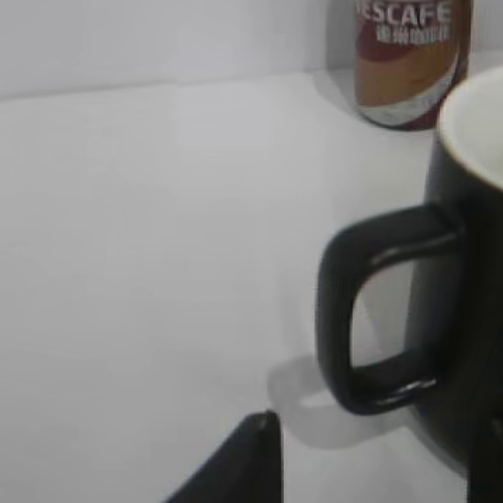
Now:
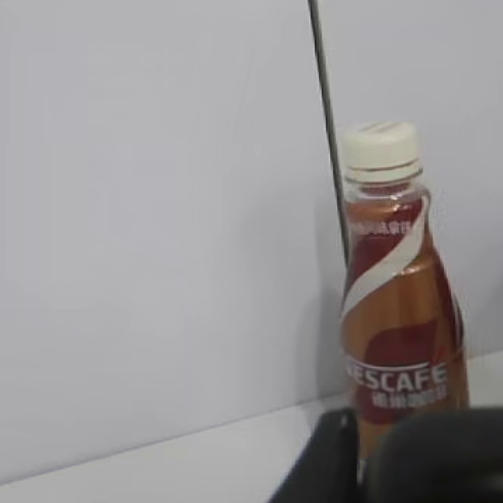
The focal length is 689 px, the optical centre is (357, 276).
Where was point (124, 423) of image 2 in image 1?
[136, 61]
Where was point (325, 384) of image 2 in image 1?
[333, 57]
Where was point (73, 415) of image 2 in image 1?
[88, 42]
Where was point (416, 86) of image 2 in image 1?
out of view
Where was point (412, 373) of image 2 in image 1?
[418, 6]
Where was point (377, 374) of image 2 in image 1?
[384, 5]
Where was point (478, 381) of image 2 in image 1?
[482, 69]
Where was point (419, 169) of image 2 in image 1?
out of view
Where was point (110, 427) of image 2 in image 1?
[123, 63]
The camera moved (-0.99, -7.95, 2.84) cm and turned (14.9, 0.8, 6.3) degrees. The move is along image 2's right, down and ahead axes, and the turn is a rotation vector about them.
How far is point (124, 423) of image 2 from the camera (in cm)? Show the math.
Match in image 1: (136, 61)
Lens distortion: small
Without the rotation = (136, 61) rotated by (-14.9, -0.8, -6.3) degrees = (123, 271)
Shift in y = 271 - 423 = -152 px
Pixels from centre = 271 - 276 = -5 px
Depth = (focal length × move down - pixels from centre × move ahead) / shift = (689 × (-7.95) - (-5) × 2.84) / (-152) = (-5477.55 - (-14.2)) / (-152) = -5463.35 / (-152) = 35.9 cm
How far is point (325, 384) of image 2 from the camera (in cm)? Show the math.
Match in image 1: (333, 57)
Lens distortion: small
Without the rotation = (333, 57) rotated by (-14.9, -0.8, -6.3) degrees = (311, 247)
Shift in y = 247 - 384 = -137 px
Pixels from centre = 247 - 276 = -29 px
Depth = (focal length × move down - pixels from centre × move ahead) / shift = (689 × (-7.95) - (-29) × 2.84) / (-137) = (-5477.55 - (-82.36)) / (-137) = -5395.19 / (-137) = 39.4 cm
